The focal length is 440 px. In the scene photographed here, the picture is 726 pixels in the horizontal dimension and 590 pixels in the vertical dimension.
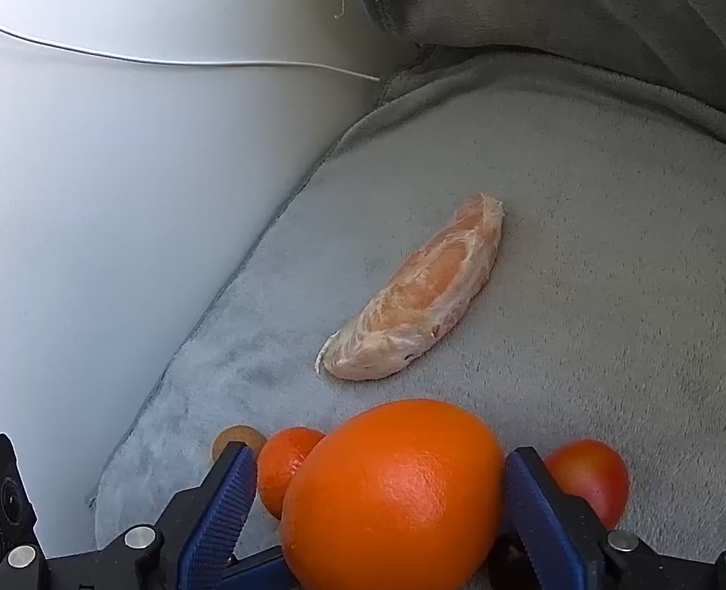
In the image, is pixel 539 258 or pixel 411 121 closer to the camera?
pixel 539 258

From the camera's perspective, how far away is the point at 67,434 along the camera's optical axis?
278 mm

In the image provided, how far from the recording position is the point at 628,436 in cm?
11.8

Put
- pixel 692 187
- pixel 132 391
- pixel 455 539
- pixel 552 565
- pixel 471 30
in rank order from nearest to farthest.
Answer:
pixel 552 565 → pixel 455 539 → pixel 692 187 → pixel 471 30 → pixel 132 391

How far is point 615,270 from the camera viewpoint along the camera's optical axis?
14.7 centimetres

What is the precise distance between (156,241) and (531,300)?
23.6 cm

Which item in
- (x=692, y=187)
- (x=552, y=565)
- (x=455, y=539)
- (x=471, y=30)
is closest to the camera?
(x=552, y=565)

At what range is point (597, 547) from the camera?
0.06 m

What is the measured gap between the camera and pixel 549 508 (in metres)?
0.08

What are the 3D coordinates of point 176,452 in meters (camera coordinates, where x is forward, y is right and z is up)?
(0.244, -0.119, -0.097)

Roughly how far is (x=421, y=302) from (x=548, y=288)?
51mm

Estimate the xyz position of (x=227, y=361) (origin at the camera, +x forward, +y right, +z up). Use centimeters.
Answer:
(25.6, -8.3, -4.0)

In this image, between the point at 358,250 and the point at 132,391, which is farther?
the point at 132,391

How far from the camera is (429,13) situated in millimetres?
215

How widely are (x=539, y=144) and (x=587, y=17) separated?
0.07 metres

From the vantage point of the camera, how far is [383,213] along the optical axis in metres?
0.24

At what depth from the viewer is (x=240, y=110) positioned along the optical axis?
267mm

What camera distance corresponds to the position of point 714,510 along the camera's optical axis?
8.8cm

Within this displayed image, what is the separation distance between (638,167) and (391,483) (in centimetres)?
16.7

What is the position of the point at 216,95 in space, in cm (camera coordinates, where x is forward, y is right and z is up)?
(25.4, -9.6, 13.2)

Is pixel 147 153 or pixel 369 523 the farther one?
pixel 147 153

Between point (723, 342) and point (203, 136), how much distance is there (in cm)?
29.8

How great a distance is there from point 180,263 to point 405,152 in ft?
0.55
